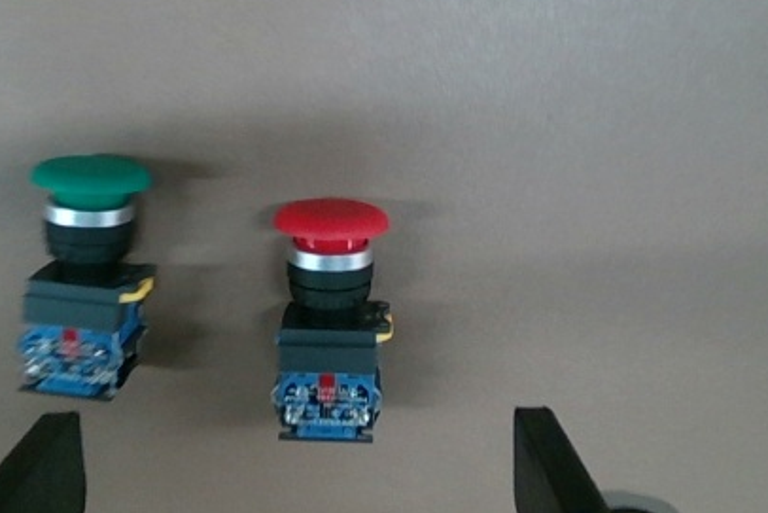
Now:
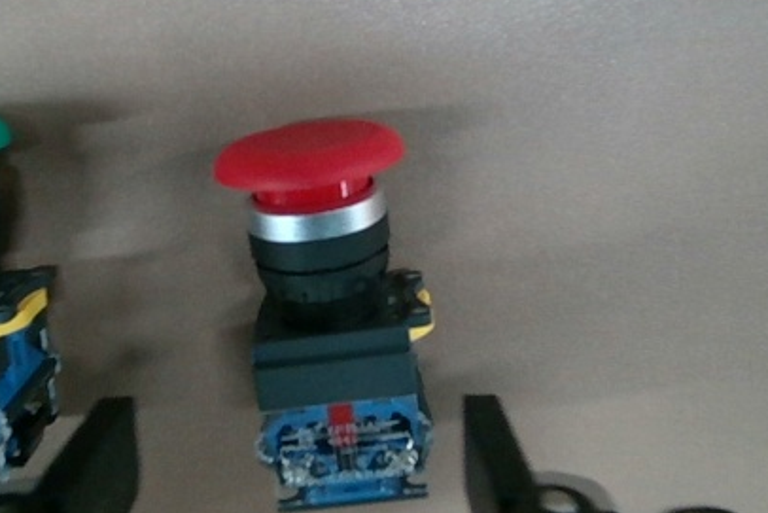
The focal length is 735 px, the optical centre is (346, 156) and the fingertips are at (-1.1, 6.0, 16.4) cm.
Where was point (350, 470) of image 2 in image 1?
[327, 418]
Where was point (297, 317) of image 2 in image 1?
[308, 316]
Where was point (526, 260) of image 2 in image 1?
[457, 305]
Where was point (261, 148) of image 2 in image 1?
[304, 210]
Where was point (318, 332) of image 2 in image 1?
[320, 327]
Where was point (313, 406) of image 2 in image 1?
[310, 373]
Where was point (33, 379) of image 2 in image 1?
[131, 336]
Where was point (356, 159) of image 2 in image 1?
[360, 227]
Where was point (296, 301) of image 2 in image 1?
[310, 307]
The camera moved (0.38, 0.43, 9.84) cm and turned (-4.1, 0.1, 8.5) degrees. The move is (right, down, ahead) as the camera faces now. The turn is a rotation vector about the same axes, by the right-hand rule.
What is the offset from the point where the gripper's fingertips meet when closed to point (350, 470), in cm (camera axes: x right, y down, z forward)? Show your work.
Same point in image 1: (327, 418)
Lens distortion: small
With the camera's turn undone = (327, 418) rotated by (4.1, -0.1, -8.5) degrees = (360, 360)
Parallax in y = 360 - 470 = -110 px
Pixels from centre = 360 - 156 = 204 px
Depth = (focal length * move down - pixels from centre * move ahead) / parallax = (735 * 0.43 - 204 * 9.84) / (-110) = (316.05 - 2007.36) / (-110) = -1691.31 / (-110) = 15.4 cm
Right of the camera = (x - centre x) * depth / focal length = (350 - 346) * 15.4 / 735 = 0.1 cm
Down from the camera = (y - centre y) * depth / focal length = (470 - 156) * 15.4 / 735 = 6.6 cm
Offset = (right, down, depth) - fingertips = (0.1, 6.6, 15.4) - (-1.1, 6.0, 16.4) = (1.2, 0.6, -1.0) cm
Is that point where the fingertips would close? yes
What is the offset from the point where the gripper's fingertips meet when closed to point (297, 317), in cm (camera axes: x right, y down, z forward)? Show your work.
Same point in image 1: (308, 316)
Lens distortion: small
With the camera's turn undone = (308, 316) rotated by (4.1, -0.1, -8.5) degrees = (327, 266)
Parallax in y = 266 - 317 = -51 px
Pixels from centre = 266 - 156 = 110 px
Depth = (focal length * move down - pixels from centre * move ahead) / parallax = (735 * 0.43 - 110 * 9.84) / (-51) = (316.05 - 1082.4) / (-51) = -766.35 / (-51) = 15.0 cm
Right of the camera = (x - centre x) * depth / focal length = (297 - 346) * 15.0 / 735 = -1.0 cm
Down from the camera = (y - centre y) * depth / focal length = (317 - 156) * 15.0 / 735 = 3.3 cm
Offset = (right, down, depth) - fingertips = (-1.0, 3.3, 15.0) - (-1.1, 6.0, 16.4) = (0.1, -2.7, -1.4) cm
Is that point where the fingertips would close? no
